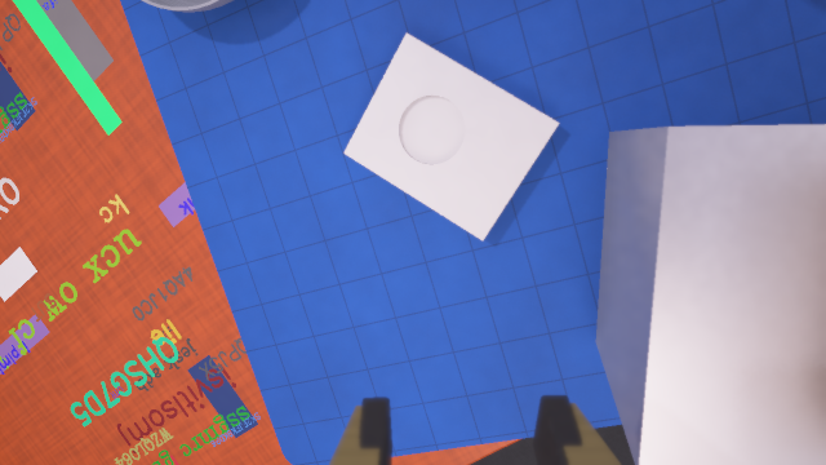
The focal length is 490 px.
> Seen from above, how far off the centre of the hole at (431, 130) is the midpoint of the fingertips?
3 inches
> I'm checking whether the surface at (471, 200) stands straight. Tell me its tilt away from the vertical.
90 degrees
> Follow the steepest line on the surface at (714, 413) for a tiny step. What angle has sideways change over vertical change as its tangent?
90 degrees
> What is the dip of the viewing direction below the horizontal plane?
73 degrees
